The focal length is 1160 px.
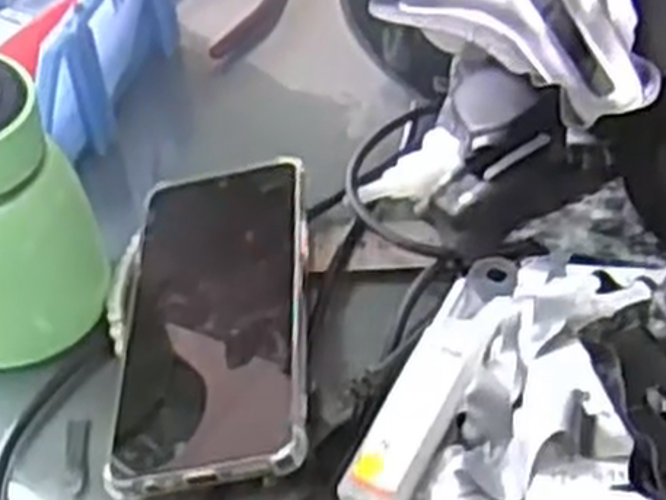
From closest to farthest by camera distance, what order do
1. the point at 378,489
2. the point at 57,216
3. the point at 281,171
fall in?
the point at 378,489
the point at 57,216
the point at 281,171

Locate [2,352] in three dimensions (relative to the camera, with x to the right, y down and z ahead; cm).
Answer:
(-14.3, 4.4, 51.5)

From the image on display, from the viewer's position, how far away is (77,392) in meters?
0.491

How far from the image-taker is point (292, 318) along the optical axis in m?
0.475

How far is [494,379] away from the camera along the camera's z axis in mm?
447

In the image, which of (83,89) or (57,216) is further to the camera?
(83,89)

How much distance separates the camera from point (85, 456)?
1.544 feet

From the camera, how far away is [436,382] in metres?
0.460

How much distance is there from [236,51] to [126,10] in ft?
0.231

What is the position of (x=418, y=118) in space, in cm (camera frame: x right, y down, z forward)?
(4.4, -6.8, 59.3)

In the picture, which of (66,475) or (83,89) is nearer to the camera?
(66,475)

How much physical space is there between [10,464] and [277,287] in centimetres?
12.6

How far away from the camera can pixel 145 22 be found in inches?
25.31

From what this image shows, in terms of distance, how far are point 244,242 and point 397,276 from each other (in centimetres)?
7.1

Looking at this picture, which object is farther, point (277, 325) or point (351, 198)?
point (351, 198)

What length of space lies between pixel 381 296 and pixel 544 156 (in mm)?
96

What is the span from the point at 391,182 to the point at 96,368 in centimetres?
16.3

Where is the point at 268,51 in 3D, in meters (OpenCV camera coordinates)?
(-0.037, -0.115, 0.669)

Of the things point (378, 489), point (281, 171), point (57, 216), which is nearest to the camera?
point (378, 489)

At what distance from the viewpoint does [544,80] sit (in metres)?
0.486

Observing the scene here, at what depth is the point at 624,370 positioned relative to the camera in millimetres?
408

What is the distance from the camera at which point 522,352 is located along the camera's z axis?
17.90 inches

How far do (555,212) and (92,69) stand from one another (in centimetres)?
24.0
